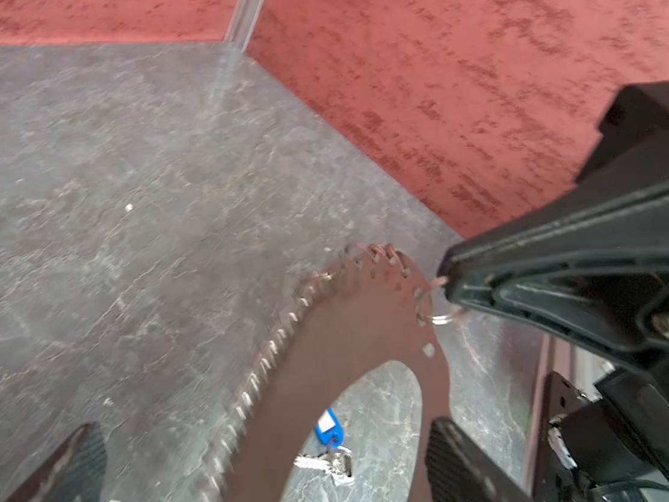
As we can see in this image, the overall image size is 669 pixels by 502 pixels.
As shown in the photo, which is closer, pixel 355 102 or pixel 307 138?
pixel 307 138

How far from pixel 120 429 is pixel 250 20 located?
2.521 ft

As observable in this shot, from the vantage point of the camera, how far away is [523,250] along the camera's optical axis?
13.1cm

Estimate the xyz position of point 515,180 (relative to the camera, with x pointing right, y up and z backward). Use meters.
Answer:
(0.283, 0.110, -0.707)

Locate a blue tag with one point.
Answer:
(329, 430)

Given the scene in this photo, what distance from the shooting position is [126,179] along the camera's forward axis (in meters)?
0.39

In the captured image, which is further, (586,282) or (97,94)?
(97,94)

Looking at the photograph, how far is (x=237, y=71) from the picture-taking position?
0.69 metres

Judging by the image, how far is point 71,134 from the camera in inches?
15.30

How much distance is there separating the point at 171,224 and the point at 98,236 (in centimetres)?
7.3

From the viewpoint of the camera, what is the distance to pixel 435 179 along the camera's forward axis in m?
0.76

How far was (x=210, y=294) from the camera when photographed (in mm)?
364

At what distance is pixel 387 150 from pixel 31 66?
583 mm

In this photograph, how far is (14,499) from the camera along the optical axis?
6.7 centimetres

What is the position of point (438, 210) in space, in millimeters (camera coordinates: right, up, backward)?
(181, 72, -780)

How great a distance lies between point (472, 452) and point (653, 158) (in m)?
0.10

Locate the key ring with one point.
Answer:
(446, 319)

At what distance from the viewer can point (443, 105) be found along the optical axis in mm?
708

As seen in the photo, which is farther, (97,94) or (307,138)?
(307,138)
